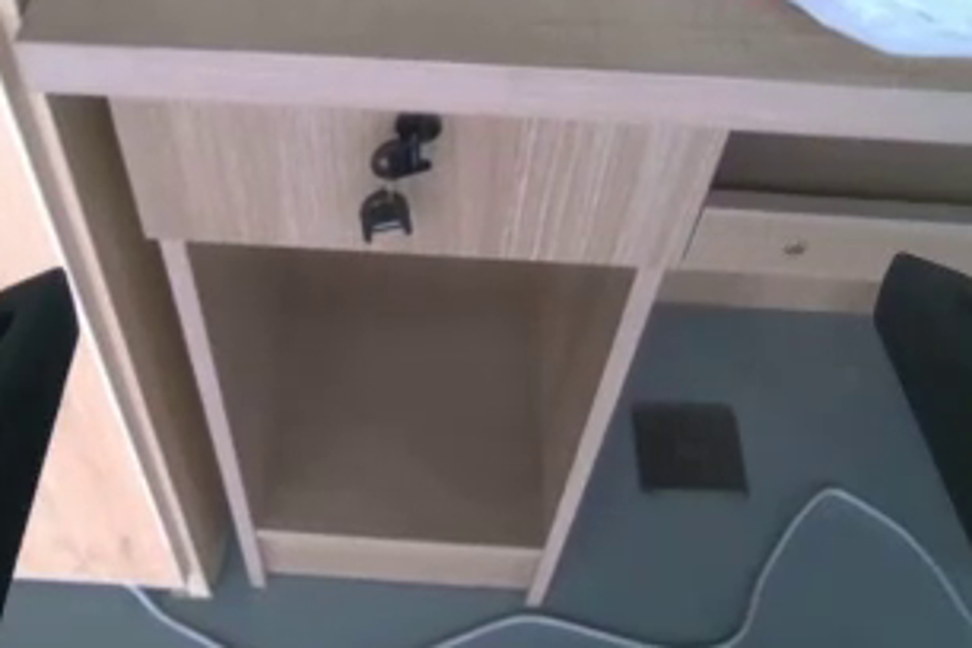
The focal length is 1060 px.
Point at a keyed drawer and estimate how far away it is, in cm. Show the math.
Position in the image: (535, 192)
Edge pixels: (128, 170), (699, 198)
Apparent span = √((699 - 128)² + (198 - 170)²) = 572 px
Actual span ≈ 27.3 cm
Distance from the camera = focal length · actual span / apparent span = 1060 · 27.3 / 572 = 50.6 cm
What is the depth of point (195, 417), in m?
0.801
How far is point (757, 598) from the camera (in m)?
1.016
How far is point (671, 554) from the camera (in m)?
1.040
